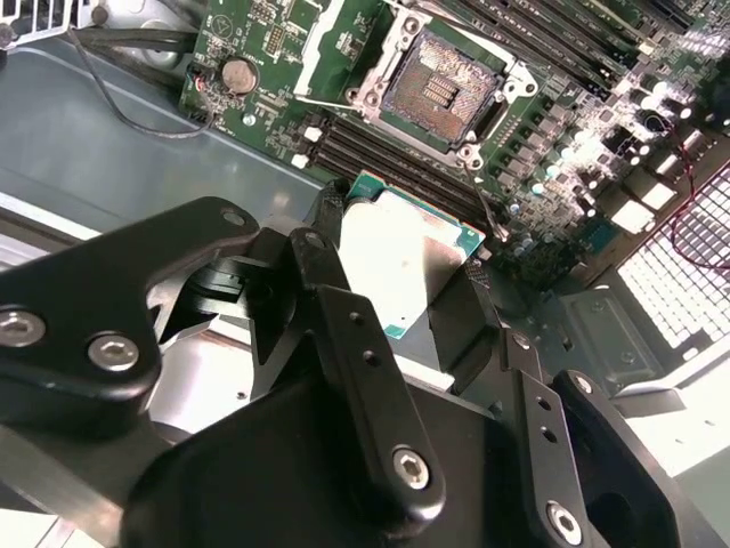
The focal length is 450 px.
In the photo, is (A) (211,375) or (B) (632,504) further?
(A) (211,375)

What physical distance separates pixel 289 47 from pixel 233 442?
260 millimetres

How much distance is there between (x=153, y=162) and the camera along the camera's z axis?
240mm

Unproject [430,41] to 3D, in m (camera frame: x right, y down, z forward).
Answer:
(0.039, -0.134, 0.261)

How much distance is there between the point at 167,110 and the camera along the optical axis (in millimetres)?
287

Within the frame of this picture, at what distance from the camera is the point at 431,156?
0.999ft

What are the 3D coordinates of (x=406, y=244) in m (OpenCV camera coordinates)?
(0.015, -0.009, 0.154)

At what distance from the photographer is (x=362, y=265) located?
0.15 m

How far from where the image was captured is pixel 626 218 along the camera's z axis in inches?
11.60

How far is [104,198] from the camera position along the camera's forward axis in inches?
7.87

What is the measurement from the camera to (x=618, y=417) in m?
0.11

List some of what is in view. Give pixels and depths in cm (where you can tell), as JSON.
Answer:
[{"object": "cover", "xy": [323, 46]}, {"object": "cpu", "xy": [406, 257], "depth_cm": 15.4}]

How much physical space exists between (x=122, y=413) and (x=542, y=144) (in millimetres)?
299

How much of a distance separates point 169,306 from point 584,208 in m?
0.31

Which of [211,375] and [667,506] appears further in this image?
[211,375]

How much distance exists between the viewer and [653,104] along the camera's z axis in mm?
277

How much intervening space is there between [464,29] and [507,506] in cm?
24.0

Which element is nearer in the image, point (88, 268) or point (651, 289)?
point (88, 268)
